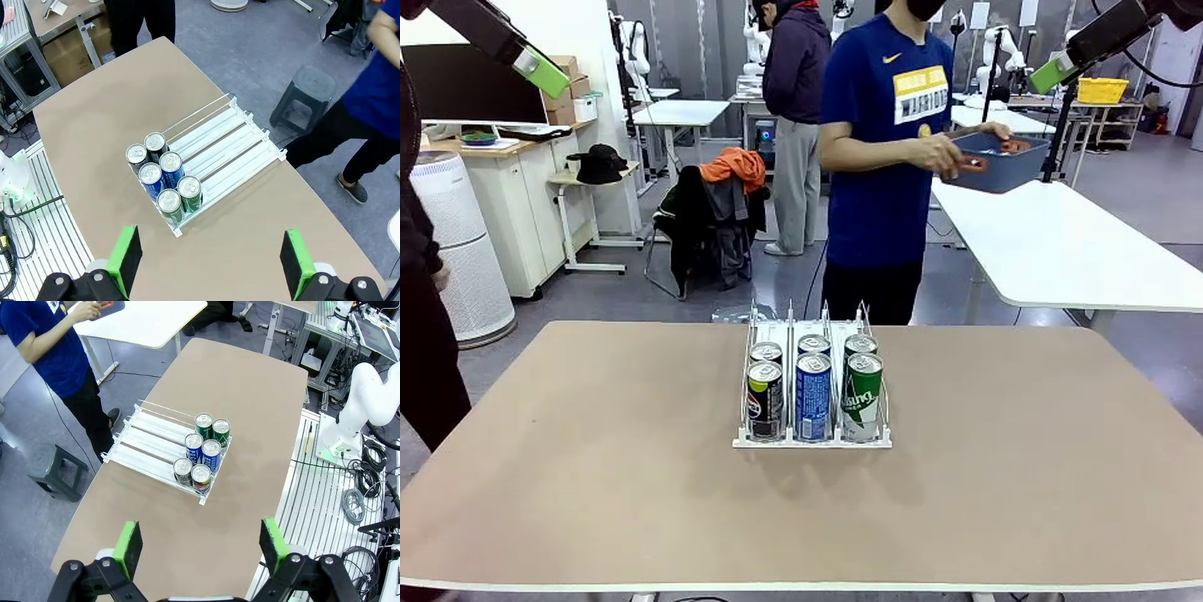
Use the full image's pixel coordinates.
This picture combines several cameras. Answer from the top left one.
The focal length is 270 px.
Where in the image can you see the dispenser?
(225,150)

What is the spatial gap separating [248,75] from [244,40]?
0.43m

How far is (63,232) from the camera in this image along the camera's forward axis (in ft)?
2.58

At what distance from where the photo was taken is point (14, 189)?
79.3cm

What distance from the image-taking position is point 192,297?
0.58 metres

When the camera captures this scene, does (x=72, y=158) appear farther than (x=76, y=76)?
No

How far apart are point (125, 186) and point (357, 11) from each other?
87.83 inches

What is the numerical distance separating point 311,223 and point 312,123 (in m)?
1.10

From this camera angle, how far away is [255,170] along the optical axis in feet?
2.38

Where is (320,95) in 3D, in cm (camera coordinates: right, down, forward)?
(71.5, -33.3, 144.9)

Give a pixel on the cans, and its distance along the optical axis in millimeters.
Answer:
[164, 177], 604 millimeters

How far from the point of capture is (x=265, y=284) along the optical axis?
23.15 inches

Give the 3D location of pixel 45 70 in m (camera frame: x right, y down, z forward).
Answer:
(-1.126, -0.585, 1.653)

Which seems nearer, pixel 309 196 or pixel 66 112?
pixel 309 196

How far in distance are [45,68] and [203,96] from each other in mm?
1443

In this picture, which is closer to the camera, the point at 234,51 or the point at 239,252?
the point at 239,252

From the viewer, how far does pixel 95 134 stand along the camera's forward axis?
80.0cm

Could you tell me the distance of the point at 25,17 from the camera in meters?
1.43

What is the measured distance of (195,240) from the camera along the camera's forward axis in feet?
2.12
